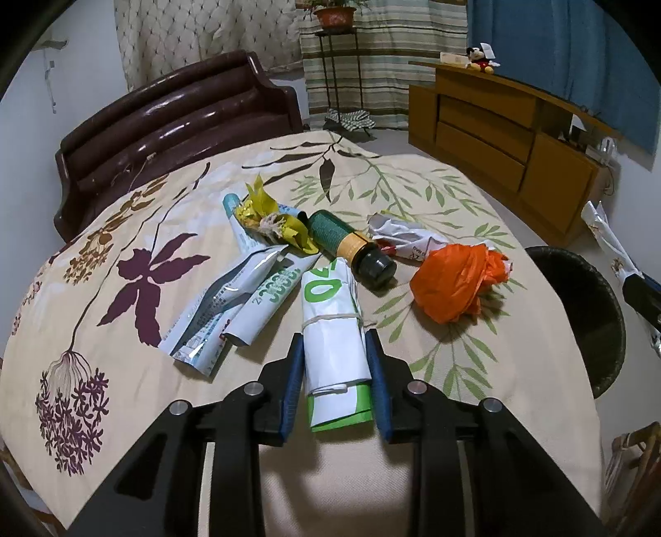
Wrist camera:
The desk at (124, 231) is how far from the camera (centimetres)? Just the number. 25.0
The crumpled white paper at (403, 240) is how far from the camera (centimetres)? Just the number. 16.1
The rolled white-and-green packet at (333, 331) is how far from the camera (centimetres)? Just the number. 10.8
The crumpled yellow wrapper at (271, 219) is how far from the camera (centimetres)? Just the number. 17.5
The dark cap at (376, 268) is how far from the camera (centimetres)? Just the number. 14.7
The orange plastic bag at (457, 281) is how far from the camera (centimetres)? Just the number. 11.3
